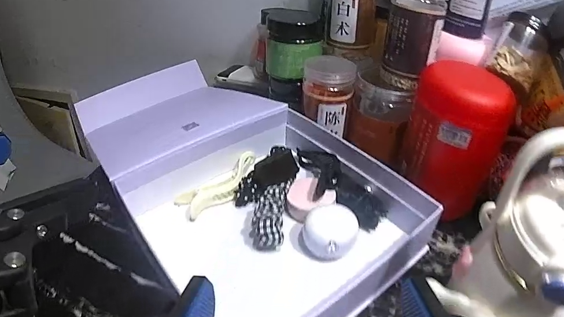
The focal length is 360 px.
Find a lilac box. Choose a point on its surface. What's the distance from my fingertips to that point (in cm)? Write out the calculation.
Where the fingertips would meet: at (309, 286), depth ≈ 12.9 cm
Lilac box: at (163, 133), depth ≈ 39.0 cm
Ahead = object depth − fingertip depth = 39.0 − 12.9 = 26.1 cm
Right of the fingertips ≈ -16.8 cm
Down from the fingertips ≈ -10.0 cm
Total distance = √(ahead² + right² + down²) = √(26.1² + (-16.8)² + (-10.0)²) = 32.6 cm
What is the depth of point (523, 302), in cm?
17.2
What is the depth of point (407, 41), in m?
0.331
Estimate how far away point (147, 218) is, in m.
0.351
